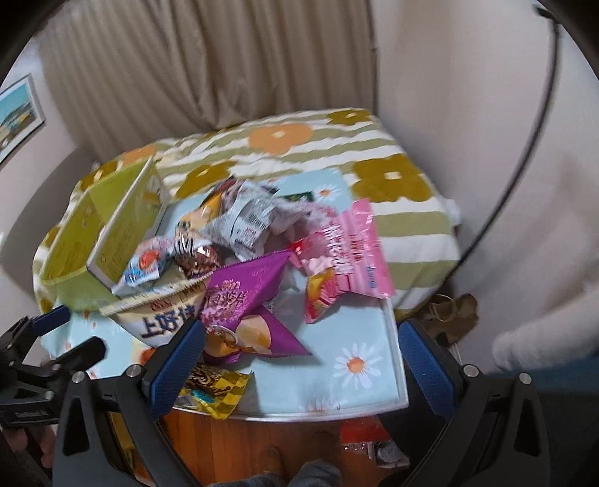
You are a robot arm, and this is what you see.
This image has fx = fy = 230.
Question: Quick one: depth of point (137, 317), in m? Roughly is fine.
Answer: 0.16 m.

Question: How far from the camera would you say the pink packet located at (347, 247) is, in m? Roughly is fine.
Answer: 0.25 m.

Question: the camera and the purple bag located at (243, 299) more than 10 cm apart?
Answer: Yes.

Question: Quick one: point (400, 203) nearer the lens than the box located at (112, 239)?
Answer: No.

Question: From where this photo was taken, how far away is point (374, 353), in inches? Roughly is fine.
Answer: 9 in.

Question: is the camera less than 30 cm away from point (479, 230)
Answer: No.

